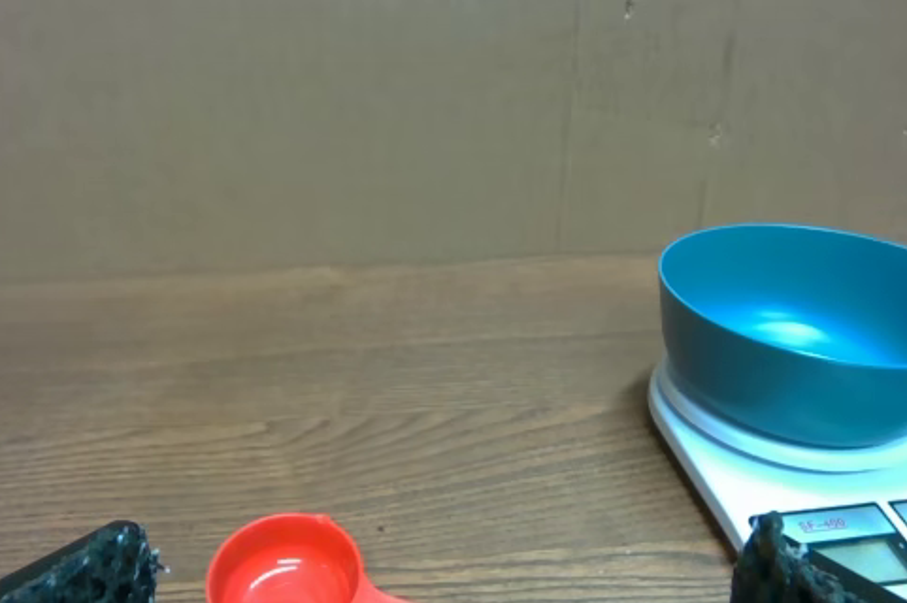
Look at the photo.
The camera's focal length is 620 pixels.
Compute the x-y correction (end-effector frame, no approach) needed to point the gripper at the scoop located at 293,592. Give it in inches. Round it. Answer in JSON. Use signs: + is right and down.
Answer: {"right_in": -3, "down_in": 6}
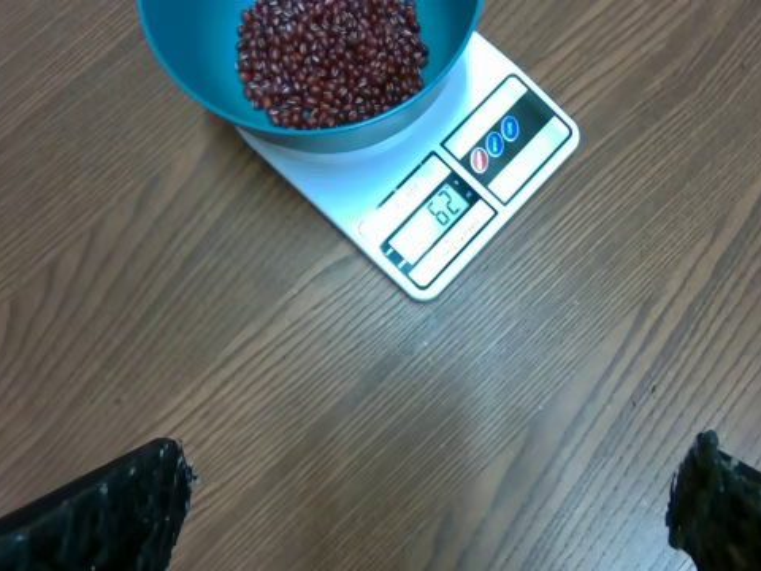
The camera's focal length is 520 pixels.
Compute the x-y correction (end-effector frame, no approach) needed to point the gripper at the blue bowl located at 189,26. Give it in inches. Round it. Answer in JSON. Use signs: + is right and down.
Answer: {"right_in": -5, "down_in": -3}
